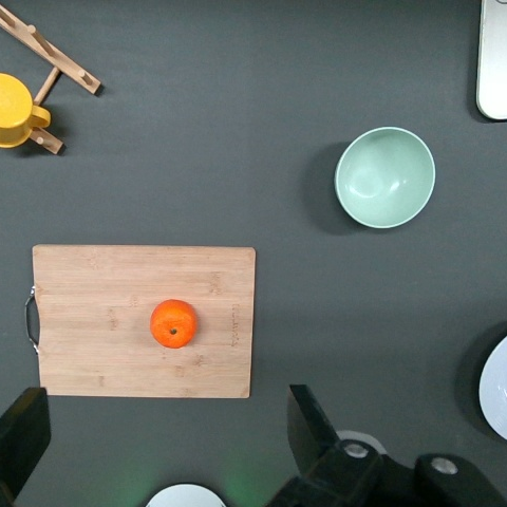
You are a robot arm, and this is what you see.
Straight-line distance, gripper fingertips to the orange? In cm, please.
40.5 centimeters
